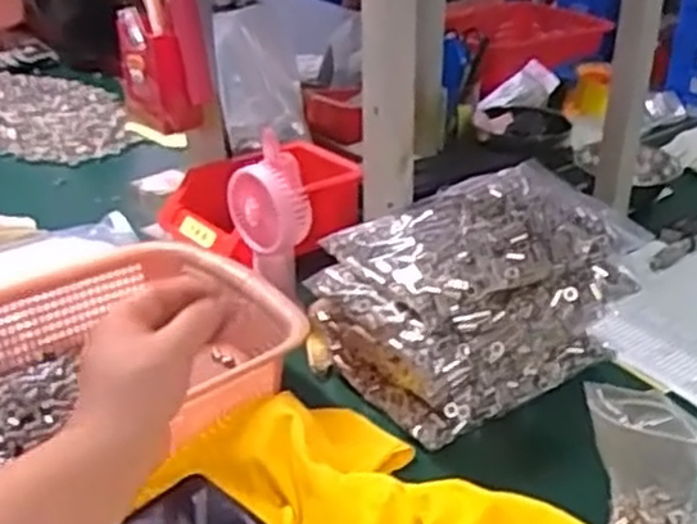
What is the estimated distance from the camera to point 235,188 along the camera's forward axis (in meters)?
0.80

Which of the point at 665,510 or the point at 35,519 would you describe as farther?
the point at 665,510

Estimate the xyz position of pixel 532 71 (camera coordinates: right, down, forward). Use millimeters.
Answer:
(260, -267, 1236)

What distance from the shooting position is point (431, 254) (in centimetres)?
66.2

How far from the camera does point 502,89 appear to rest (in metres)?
1.26

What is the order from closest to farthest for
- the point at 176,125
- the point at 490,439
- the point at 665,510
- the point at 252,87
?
1. the point at 665,510
2. the point at 490,439
3. the point at 176,125
4. the point at 252,87

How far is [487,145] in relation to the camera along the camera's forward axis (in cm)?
114.1

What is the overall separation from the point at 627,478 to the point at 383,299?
0.720 feet

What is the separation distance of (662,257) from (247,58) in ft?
1.76

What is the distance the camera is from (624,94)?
37.50 inches

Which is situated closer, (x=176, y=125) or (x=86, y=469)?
(x=86, y=469)

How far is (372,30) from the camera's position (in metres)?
0.67

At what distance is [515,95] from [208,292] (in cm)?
81.0

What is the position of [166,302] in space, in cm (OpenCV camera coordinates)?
(-10.3, 2.4, 53.6)

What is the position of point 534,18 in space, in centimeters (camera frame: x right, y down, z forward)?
(36.1, -46.7, 169.9)

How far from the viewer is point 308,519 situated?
1.896 feet

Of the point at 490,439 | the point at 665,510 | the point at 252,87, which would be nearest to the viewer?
the point at 665,510

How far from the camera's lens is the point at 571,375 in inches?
29.24

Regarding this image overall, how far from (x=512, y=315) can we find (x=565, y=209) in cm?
12.0

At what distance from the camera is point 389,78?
690mm

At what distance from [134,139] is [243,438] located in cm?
72.1

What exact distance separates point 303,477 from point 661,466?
0.775 ft
